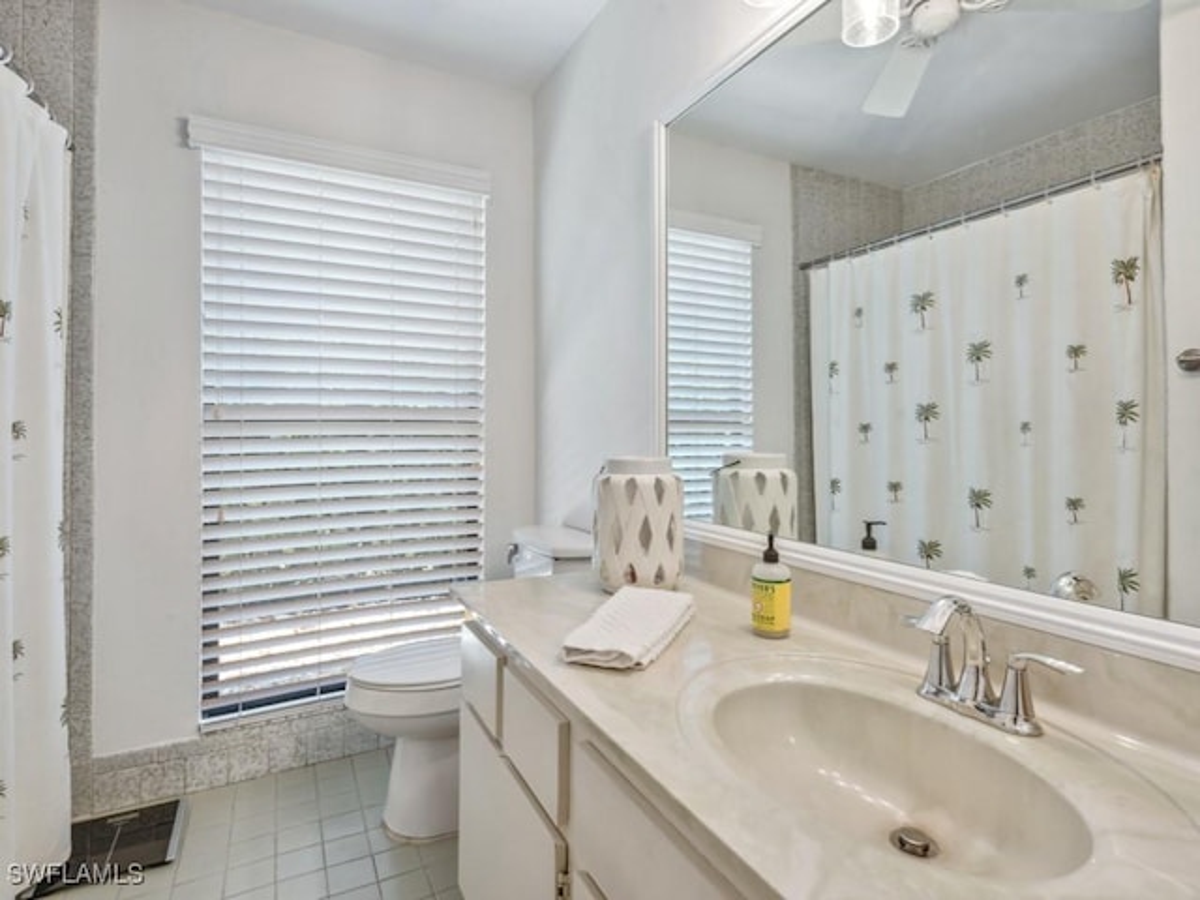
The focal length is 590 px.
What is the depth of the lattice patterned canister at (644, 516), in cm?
125.6
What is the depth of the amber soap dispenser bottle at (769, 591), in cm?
101.1
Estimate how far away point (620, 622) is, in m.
0.957
